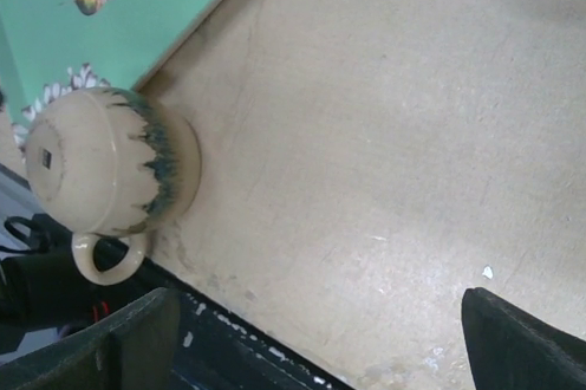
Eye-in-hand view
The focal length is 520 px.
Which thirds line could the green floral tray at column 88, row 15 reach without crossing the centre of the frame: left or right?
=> left
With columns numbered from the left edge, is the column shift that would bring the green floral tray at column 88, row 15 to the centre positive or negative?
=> positive
